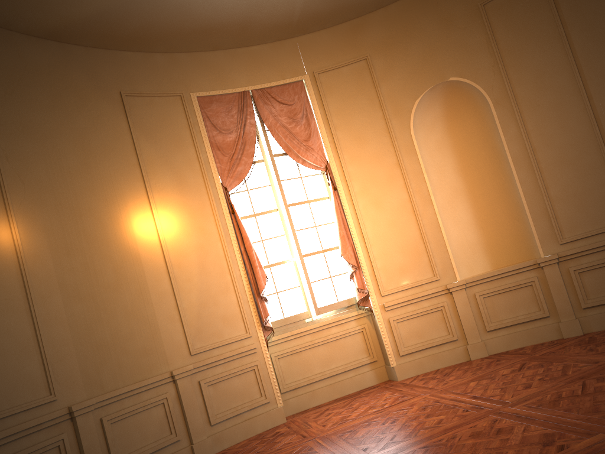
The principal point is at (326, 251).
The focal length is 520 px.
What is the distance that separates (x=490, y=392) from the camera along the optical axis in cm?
433

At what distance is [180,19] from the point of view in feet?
17.5

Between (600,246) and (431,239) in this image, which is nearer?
(600,246)

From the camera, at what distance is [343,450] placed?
3.94 meters

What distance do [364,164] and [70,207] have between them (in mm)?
3207

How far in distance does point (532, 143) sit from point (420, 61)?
5.27 ft

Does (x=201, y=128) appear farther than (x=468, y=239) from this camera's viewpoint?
No

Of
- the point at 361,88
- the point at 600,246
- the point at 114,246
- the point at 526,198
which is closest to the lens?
the point at 114,246

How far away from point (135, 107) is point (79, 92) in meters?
0.55

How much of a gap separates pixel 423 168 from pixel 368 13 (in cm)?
201

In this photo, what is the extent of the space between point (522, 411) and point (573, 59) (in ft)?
12.1

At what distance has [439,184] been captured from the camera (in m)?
6.35

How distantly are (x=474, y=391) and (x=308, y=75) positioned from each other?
13.3ft

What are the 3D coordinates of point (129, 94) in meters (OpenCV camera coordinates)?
(-2.06, -1.64, 5.48)

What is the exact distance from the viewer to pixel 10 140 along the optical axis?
444cm

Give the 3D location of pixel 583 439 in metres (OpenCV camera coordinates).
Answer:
(1.39, 1.02, 2.83)

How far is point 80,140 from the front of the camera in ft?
16.4

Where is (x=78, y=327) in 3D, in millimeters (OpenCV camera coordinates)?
(-2110, 647, 4461)

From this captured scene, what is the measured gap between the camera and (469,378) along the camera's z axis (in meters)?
5.07

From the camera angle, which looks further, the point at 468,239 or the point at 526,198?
the point at 468,239

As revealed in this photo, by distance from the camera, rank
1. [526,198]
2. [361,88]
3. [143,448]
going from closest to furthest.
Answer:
[143,448] < [526,198] < [361,88]

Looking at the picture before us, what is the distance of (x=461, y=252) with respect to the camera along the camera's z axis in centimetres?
627

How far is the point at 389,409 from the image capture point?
475 centimetres
